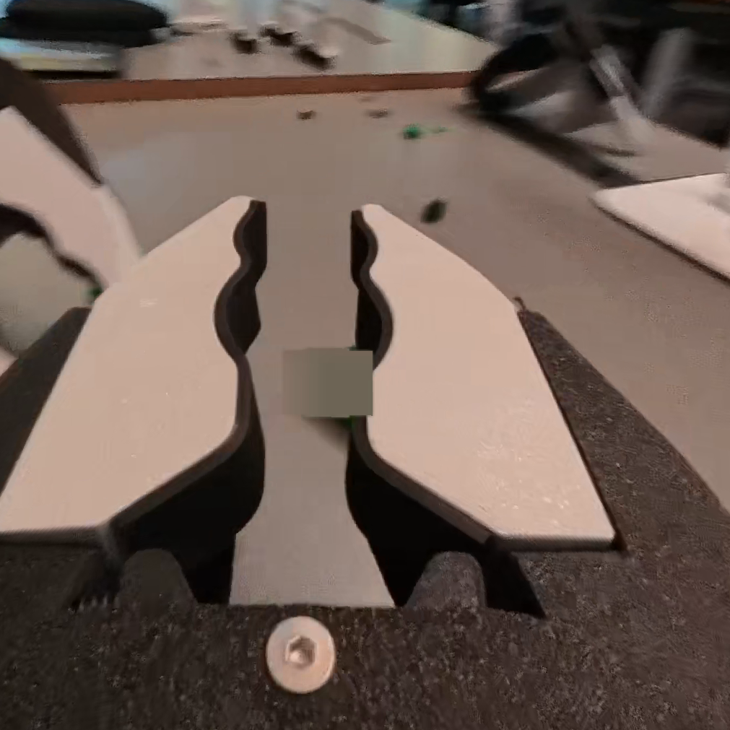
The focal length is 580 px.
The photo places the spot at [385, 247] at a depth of 11 cm.
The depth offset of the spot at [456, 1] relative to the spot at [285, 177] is 266 cm.
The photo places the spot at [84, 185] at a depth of 18 cm.
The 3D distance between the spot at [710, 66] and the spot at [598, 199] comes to 241 cm.
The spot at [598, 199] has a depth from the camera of 43 cm.
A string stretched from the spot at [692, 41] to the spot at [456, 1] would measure 147 cm.
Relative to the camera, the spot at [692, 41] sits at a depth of 213 cm.
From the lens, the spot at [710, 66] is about 224 cm away.
